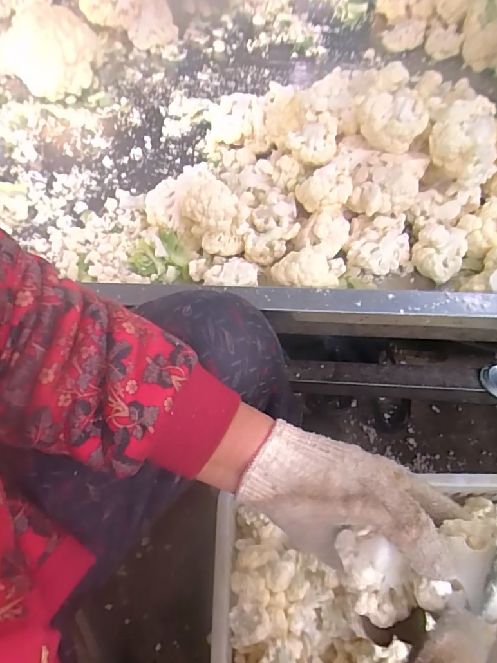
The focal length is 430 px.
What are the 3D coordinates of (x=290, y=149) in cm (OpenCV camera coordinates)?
(5.7, -24.5, 57.4)

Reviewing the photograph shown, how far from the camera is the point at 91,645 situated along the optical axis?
64.6 centimetres

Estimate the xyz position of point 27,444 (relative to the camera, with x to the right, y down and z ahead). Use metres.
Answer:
(-0.154, 0.079, 0.297)

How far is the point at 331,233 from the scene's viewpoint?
1.743 feet

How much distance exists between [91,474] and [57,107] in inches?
29.25

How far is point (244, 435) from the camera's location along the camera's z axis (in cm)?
29.8

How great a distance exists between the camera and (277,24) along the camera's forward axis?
104.8 cm

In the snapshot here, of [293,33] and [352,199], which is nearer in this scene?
[352,199]

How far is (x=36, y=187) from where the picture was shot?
679mm

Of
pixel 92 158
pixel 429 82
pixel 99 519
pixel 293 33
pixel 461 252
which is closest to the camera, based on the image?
pixel 99 519

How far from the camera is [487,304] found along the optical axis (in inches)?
17.57

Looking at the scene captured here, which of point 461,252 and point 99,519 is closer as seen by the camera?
point 99,519

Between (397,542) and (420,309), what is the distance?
0.25m

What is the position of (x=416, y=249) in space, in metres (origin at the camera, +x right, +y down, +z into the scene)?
(0.213, -0.104, 0.543)

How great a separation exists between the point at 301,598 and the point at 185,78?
0.93 metres

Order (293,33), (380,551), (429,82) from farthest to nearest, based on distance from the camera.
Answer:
1. (293,33)
2. (429,82)
3. (380,551)

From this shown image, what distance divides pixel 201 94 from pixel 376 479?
823 millimetres

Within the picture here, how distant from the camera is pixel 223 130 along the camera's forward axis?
2.352 ft

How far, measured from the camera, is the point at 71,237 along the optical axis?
60.4cm

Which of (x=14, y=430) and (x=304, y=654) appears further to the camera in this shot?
(x=304, y=654)

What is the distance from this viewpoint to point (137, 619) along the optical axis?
2.216ft

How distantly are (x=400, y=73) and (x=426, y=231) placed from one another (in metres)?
0.23

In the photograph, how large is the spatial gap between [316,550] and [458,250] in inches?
16.04
